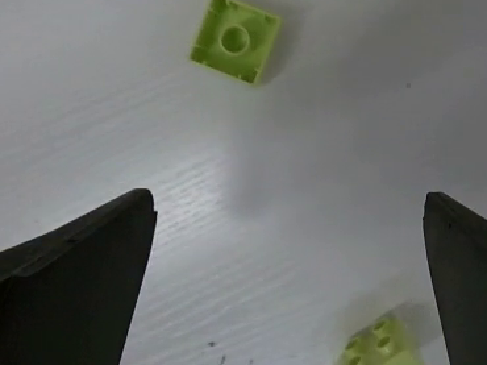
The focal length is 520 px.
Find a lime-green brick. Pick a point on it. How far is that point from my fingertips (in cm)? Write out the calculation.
Where the fingertips would meet: pixel (286, 203), depth ≈ 14.9 cm
Lime-green brick: pixel (237, 34), depth ≈ 22.5 cm
Ahead = object depth - fingertip depth = 22.5 - 14.9 = 7.6 cm
Right of the fingertips ≈ -2.4 cm
Down from the fingertips ≈ -6.3 cm
Straight-line distance = sqrt(ahead^2 + right^2 + down^2) = sqrt(7.6^2 + (-2.4)^2 + (-6.3)^2) = 10.2 cm
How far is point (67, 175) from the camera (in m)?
0.243
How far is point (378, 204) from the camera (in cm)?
24.2
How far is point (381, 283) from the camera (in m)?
0.246
